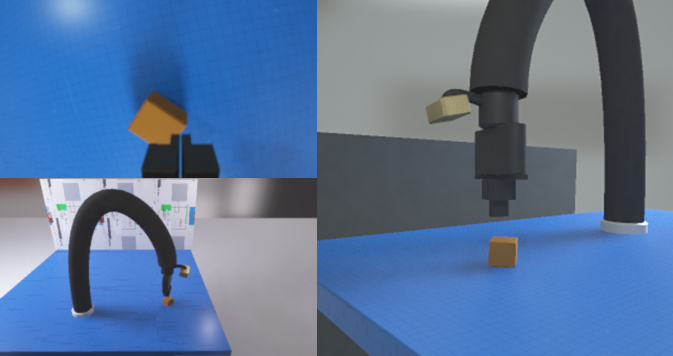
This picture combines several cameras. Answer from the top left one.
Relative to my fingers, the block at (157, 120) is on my left.
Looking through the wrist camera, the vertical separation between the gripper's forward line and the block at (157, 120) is 0.4 inches up.
